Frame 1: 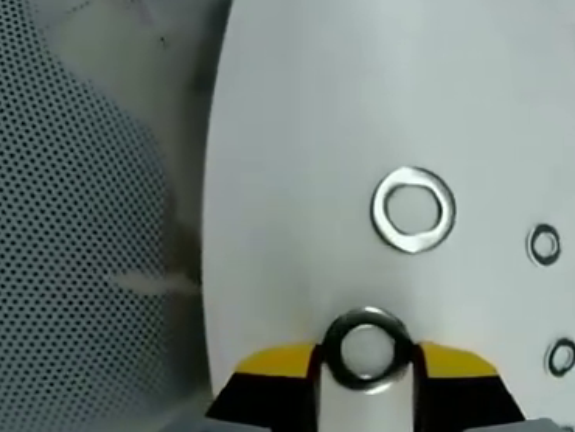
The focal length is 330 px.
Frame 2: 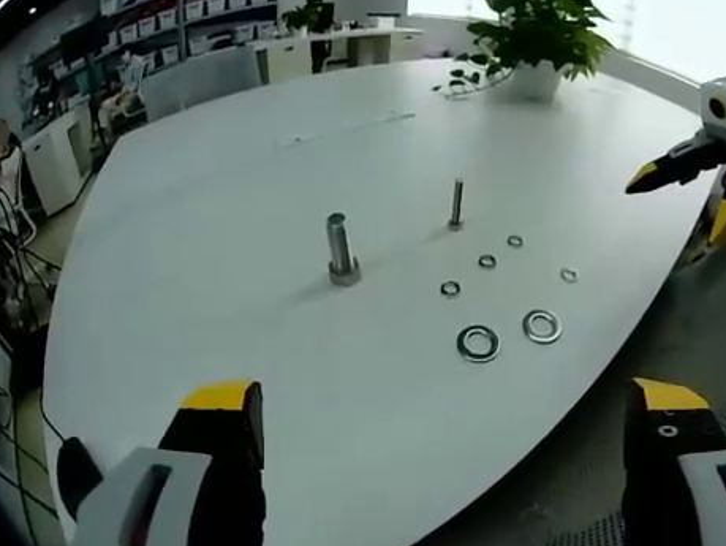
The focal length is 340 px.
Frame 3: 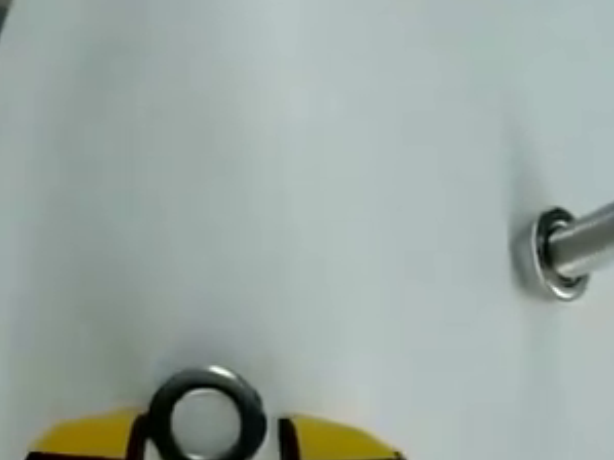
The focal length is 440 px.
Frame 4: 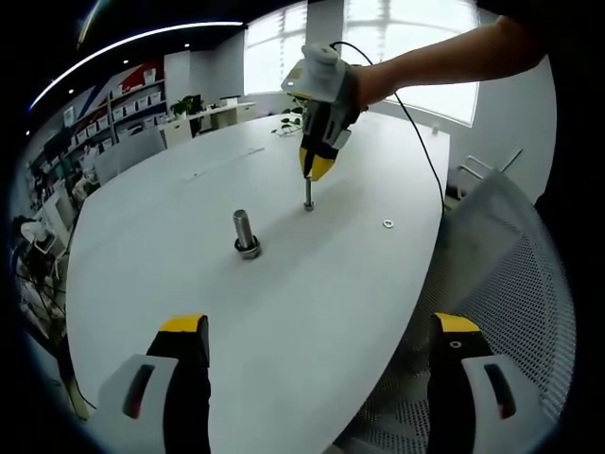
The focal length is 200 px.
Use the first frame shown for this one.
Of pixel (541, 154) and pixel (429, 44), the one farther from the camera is pixel (429, 44).
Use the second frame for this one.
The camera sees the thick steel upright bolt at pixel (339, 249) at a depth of 29.2 cm.
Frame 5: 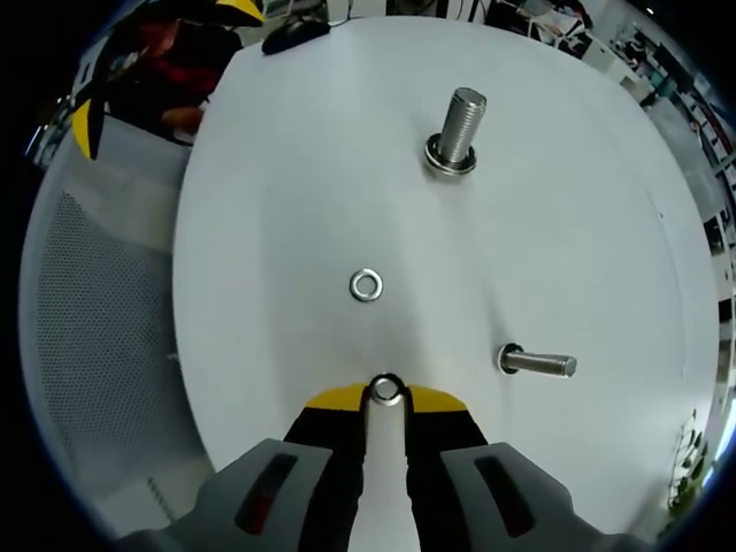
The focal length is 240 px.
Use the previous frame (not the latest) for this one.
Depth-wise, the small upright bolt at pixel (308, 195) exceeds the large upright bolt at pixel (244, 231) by 9.8 cm.
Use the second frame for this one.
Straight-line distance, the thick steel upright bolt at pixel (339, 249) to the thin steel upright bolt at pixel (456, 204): 14.1 cm.
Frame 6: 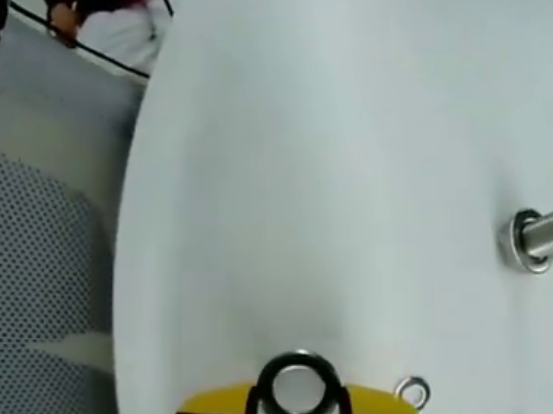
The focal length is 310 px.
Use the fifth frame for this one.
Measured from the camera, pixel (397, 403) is 12.5 cm away.
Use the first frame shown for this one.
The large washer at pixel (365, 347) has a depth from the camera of 12.2 cm.
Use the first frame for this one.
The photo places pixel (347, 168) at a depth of 13.8 cm.
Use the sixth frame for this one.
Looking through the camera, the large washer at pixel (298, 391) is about 12.2 cm away.
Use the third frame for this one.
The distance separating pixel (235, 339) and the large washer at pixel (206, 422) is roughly 2.7 cm.
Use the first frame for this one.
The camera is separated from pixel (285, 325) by 13.1 cm.
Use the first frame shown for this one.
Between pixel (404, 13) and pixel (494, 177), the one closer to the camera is pixel (494, 177).
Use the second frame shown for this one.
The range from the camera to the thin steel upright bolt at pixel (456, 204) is 34.4 cm.
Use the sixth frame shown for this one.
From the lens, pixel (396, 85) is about 17.5 cm away.
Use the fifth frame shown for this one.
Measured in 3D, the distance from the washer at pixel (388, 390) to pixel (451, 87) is 27.0 cm.
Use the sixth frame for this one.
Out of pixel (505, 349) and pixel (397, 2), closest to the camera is pixel (505, 349).
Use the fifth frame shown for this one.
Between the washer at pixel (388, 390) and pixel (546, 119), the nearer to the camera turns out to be the washer at pixel (388, 390).
